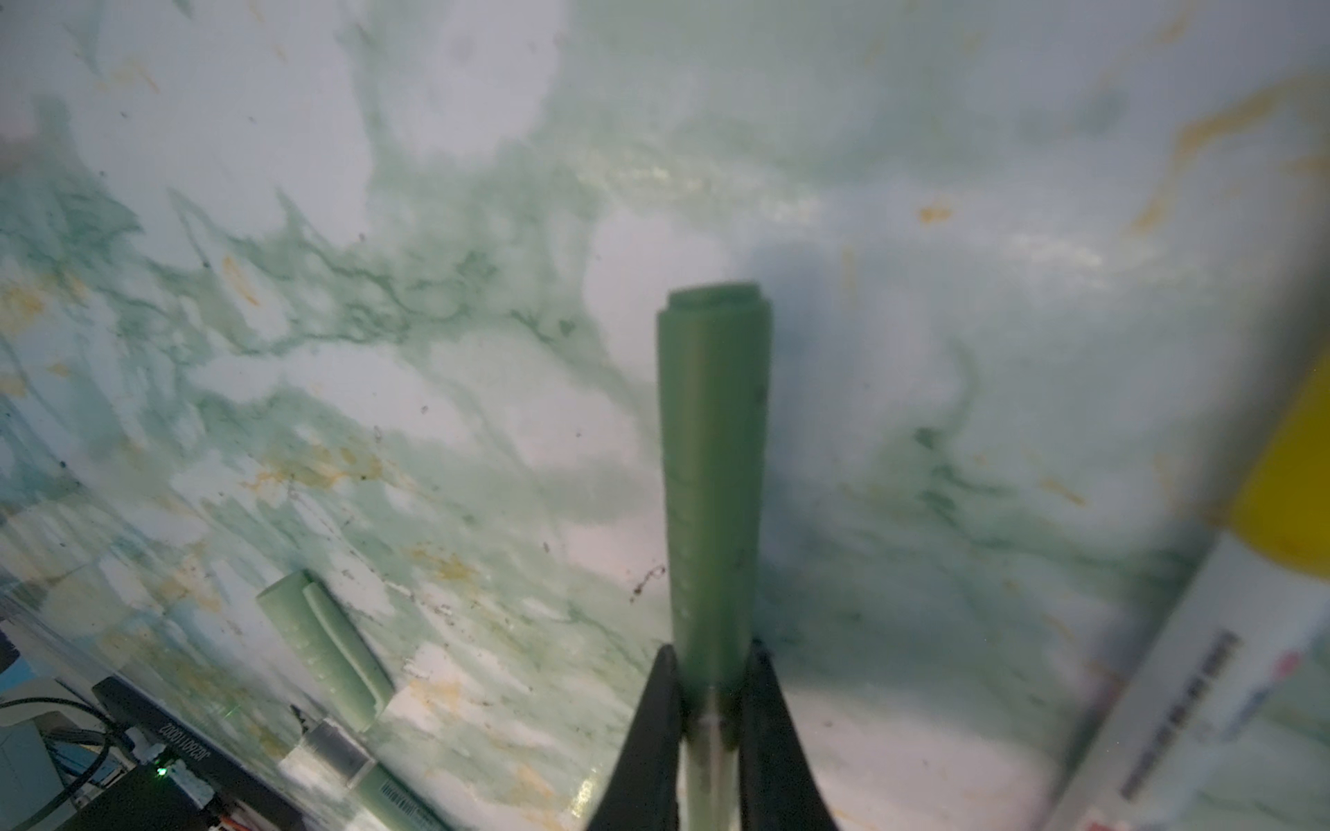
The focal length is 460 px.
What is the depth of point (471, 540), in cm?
11.6
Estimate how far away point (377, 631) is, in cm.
15.4
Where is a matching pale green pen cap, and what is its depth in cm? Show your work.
Pixel: (298, 604)
Opposite edges: (281, 579), (376, 717)
Apparent span = √((376 − 281)² + (717 − 579)²) = 168 px
Real span ≈ 5.5 cm
Distance = focal length × real span / apparent span = 460 × 5.5 / 168 = 15.1 cm
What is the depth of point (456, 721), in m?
0.16
